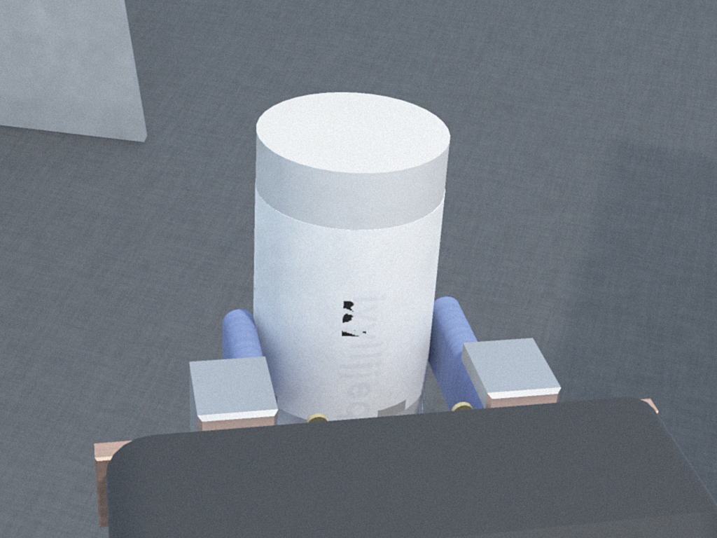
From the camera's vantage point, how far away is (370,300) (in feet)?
1.01

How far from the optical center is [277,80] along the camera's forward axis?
1803 millimetres

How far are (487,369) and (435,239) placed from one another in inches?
1.39

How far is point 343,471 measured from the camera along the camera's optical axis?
0.26 m

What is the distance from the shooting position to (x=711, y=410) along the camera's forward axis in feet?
4.57

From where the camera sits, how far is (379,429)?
27.7 centimetres

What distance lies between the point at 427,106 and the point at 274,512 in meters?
1.54

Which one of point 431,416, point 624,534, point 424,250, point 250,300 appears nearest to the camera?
point 624,534

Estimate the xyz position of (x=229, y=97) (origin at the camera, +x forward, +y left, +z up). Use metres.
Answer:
(1.776, 0.182, 0.241)

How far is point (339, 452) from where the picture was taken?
26.9cm

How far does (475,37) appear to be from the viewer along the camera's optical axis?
1869 millimetres

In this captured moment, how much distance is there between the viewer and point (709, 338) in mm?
1464

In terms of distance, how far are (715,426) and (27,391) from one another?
2.503 feet

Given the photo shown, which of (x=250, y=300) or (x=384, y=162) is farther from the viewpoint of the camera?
(x=250, y=300)

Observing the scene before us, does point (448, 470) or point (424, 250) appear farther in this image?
point (424, 250)

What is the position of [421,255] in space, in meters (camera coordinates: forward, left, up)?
(0.311, -0.015, 0.003)

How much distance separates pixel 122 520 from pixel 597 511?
0.10 meters
